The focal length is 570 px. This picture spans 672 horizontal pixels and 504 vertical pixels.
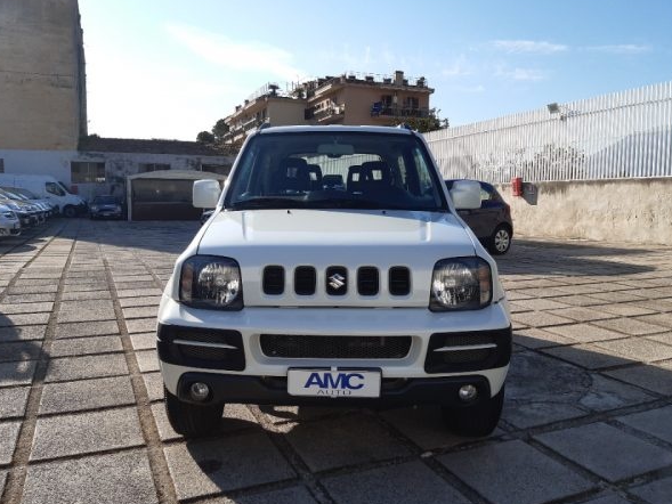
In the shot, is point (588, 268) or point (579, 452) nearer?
point (579, 452)

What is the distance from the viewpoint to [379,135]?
400cm

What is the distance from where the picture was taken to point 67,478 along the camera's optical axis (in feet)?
8.51

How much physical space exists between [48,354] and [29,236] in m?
13.7

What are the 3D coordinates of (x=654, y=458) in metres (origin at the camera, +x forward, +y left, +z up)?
(2.84, -1.57, -1.02)

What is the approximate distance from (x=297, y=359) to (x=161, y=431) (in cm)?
108

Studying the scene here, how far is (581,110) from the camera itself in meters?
15.0

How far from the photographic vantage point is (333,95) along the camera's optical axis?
5641 centimetres

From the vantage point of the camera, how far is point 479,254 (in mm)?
2727

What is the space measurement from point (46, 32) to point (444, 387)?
148 feet

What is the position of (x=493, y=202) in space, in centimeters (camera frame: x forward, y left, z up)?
(1123, -310, 98)

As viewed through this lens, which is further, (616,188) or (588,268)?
(616,188)

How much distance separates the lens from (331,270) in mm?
2579

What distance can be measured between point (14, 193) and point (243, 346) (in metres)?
21.2

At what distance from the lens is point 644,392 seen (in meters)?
3.75

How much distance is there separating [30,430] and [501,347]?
2.52 meters

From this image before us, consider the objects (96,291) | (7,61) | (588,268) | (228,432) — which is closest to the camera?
(228,432)

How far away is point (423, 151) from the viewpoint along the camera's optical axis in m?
3.90

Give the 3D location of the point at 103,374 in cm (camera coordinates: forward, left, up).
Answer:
(401, 164, -86)

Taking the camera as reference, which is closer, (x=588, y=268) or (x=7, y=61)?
(x=588, y=268)

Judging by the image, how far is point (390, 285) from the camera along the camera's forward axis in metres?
2.59

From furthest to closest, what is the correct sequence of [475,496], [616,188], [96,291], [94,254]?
[616,188]
[94,254]
[96,291]
[475,496]

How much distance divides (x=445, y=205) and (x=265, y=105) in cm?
5980
